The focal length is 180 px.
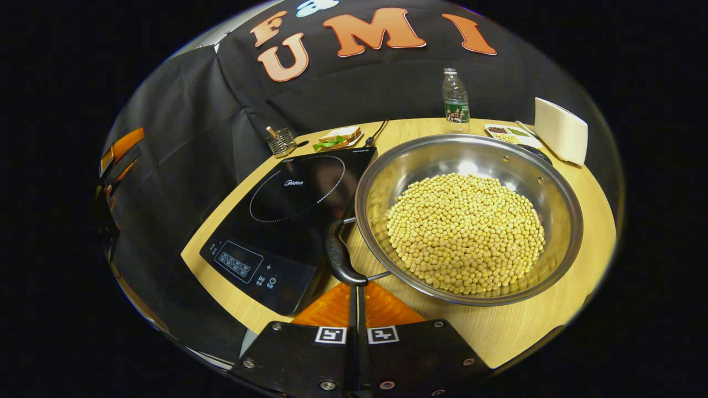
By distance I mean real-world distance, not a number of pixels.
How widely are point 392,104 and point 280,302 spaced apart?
795 millimetres

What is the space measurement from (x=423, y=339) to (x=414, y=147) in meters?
0.246

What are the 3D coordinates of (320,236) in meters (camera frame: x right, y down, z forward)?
(-0.036, 0.026, 0.208)

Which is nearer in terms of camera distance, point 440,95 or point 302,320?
point 302,320

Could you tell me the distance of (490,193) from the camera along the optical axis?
187mm

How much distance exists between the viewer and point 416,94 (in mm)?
523

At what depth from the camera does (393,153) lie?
0.227 meters

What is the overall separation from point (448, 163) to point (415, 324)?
0.806 ft

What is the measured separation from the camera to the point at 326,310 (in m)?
0.093

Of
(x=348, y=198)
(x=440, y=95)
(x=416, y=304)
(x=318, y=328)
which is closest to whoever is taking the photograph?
(x=318, y=328)

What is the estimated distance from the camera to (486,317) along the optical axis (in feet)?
0.357

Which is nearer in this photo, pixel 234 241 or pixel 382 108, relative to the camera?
pixel 234 241

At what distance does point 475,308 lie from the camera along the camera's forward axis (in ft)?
0.398

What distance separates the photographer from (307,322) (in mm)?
79

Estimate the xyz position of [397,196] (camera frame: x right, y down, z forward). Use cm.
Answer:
(6.0, -2.9, 23.2)

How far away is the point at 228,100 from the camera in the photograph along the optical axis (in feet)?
2.291

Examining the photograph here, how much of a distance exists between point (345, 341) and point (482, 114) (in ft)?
2.731

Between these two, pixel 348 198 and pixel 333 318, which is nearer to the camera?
pixel 333 318

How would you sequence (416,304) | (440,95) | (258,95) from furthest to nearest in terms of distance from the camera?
1. (258,95)
2. (440,95)
3. (416,304)

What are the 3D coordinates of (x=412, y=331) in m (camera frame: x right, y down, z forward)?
(0.027, 0.059, 0.063)

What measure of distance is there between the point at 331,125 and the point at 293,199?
0.685 meters

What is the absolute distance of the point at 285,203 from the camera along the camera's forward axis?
10.99 inches

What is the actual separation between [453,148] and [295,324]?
28.5 centimetres
